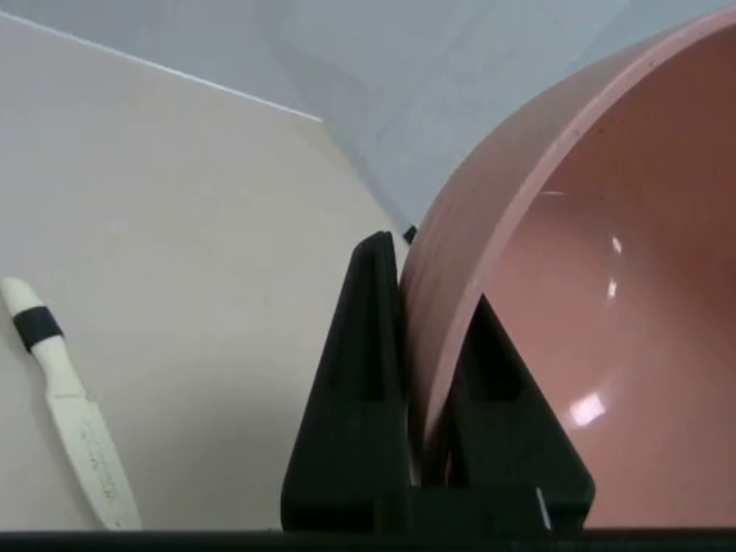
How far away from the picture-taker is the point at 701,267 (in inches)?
5.87

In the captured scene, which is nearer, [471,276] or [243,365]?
[471,276]

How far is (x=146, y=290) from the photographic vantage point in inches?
16.36

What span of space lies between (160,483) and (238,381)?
10.9cm

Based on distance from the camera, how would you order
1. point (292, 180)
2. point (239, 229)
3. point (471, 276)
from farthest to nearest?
1. point (292, 180)
2. point (239, 229)
3. point (471, 276)

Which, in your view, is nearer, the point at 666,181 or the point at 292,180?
the point at 666,181

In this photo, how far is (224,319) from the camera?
452 millimetres

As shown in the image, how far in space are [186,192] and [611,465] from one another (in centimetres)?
49.4

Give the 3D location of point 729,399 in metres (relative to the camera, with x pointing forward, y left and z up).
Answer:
(0.149, -0.109, -0.037)

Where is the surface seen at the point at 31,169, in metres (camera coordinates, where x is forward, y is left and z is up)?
(0.421, 0.282, 0.089)

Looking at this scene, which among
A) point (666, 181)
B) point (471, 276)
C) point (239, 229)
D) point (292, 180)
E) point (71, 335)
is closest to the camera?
point (471, 276)

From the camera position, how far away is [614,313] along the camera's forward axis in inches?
6.16

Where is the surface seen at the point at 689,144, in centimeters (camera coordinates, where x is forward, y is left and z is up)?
(12.8, -8.3, 3.4)

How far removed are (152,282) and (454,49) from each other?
2.626 ft

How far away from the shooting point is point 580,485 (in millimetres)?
63

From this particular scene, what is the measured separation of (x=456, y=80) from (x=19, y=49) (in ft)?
2.518

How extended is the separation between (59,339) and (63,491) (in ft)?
0.313

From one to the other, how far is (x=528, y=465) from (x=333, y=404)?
28 millimetres

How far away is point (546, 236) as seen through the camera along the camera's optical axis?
144mm

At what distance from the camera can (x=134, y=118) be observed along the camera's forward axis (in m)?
0.566

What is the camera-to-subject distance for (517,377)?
7.8cm

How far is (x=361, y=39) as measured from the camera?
85.4 centimetres

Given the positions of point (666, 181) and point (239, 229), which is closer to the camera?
point (666, 181)
